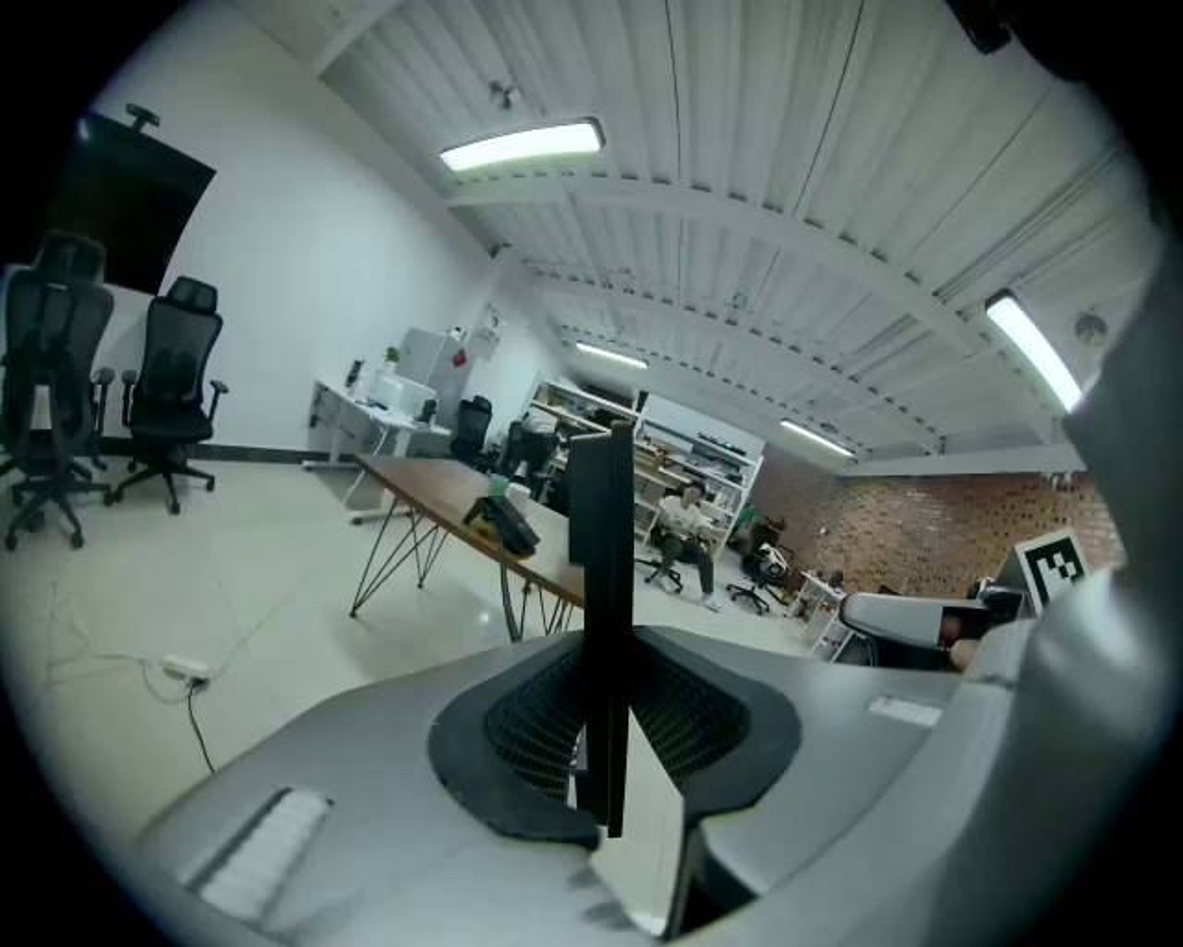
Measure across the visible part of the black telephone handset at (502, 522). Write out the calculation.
Real size ~ 19.1 cm
Opposite edges: (473, 504), (537, 544)
Size in the image = sqrt((537 - 473)**2 + (544 - 504)**2) = 75 px
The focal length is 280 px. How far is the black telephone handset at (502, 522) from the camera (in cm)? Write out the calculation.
Distance from the camera = focal length * real size / size in the image = 280 * 19.1 / 75 = 71.3 cm
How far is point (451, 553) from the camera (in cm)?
162.8
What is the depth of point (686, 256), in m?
1.767
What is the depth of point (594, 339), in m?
4.044
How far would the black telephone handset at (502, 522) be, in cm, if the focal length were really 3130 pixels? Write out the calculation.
Distance from the camera = focal length * real size / size in the image = 3130 * 19.1 / 75 = 797.1 cm
